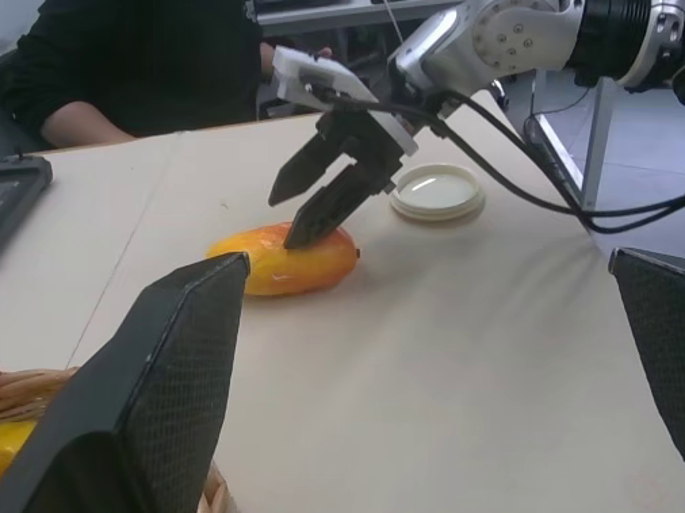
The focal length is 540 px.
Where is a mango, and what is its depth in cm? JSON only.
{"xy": [280, 271], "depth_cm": 38.2}
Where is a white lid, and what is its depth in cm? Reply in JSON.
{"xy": [433, 192], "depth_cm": 50.3}
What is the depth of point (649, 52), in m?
0.340
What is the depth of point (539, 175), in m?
0.516
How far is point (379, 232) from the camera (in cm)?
46.1
